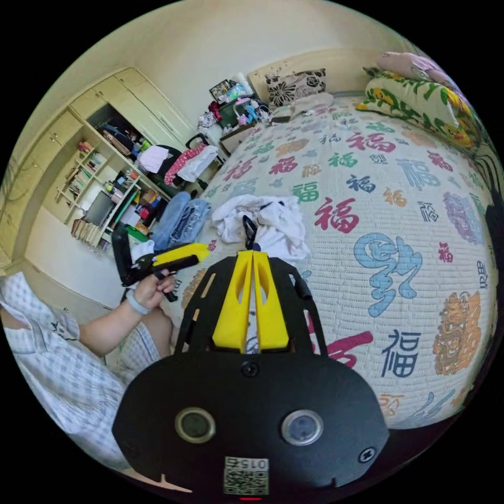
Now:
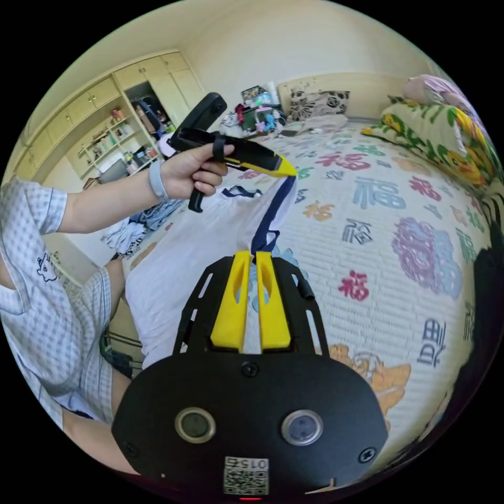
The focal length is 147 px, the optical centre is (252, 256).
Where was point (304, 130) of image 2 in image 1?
[296, 114]
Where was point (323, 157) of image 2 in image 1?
[349, 140]
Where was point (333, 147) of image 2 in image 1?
[347, 128]
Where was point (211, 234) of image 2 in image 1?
[300, 239]
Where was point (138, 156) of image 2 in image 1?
[119, 182]
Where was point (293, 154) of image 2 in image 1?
[313, 139]
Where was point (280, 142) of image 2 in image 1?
[278, 130]
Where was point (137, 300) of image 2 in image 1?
hidden
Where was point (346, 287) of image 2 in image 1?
[441, 256]
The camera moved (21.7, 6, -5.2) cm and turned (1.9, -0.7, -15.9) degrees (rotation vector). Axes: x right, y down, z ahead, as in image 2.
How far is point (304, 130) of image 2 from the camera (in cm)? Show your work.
Match in image 1: (296, 114)
Lens distortion: too large to triangulate
Depth by eye ≈ 83.7 cm
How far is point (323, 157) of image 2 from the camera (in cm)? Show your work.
Match in image 1: (349, 140)
Lens distortion: too large to triangulate
Depth by eye ≈ 43.9 cm
